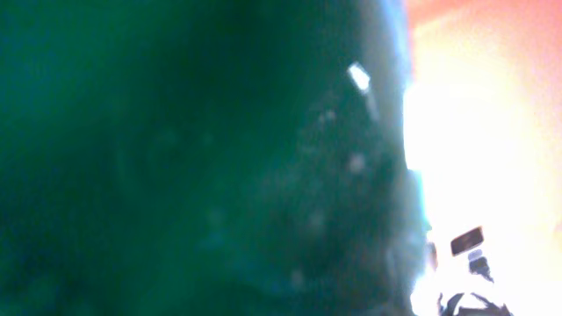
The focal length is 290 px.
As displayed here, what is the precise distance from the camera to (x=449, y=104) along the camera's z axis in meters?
0.78

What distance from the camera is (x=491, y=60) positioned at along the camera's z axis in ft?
2.44

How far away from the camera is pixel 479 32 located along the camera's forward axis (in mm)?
748

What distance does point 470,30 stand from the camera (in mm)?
754

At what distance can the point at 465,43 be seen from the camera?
76.0 cm

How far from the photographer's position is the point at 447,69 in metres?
0.78
